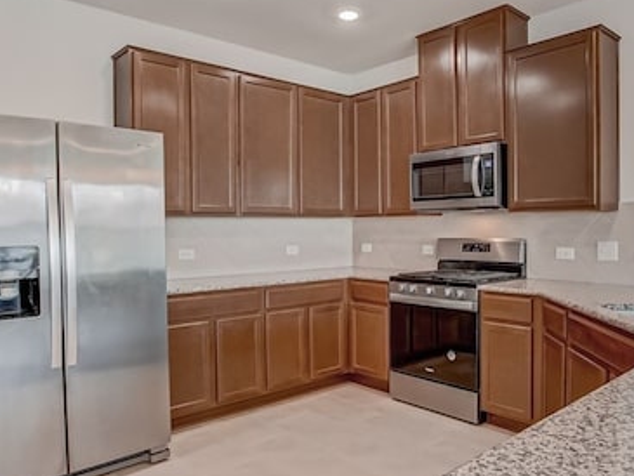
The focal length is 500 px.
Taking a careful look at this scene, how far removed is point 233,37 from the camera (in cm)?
400

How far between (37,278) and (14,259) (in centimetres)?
13

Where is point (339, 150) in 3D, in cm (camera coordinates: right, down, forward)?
(22, -78, 445)

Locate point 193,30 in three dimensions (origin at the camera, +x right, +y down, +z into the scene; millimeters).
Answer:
(-912, -1569, 3880)

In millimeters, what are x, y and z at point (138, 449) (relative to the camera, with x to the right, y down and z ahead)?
(-965, 1155, 2869)

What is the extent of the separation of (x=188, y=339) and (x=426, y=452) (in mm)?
1641

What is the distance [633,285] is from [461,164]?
1357mm

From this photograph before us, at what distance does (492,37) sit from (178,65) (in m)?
2.15

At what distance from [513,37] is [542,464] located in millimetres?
3254

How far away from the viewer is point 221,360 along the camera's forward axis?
11.4ft

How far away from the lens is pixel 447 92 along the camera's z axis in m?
3.64

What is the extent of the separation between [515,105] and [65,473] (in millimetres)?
3348

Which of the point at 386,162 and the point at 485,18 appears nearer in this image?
the point at 485,18

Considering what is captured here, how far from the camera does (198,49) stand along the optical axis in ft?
13.0

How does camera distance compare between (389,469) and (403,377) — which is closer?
(389,469)

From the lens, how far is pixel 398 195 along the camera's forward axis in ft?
13.5

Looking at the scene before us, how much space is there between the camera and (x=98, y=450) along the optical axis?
2.76 metres

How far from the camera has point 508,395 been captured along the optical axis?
3065mm

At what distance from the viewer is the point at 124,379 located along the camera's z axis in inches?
112

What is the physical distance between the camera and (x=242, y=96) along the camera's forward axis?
3.82 meters

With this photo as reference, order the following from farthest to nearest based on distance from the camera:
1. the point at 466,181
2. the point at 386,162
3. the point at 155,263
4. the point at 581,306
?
the point at 386,162 → the point at 466,181 → the point at 155,263 → the point at 581,306

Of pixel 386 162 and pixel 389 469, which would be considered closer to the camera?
pixel 389 469

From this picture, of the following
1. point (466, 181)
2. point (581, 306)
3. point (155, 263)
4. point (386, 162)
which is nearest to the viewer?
point (581, 306)
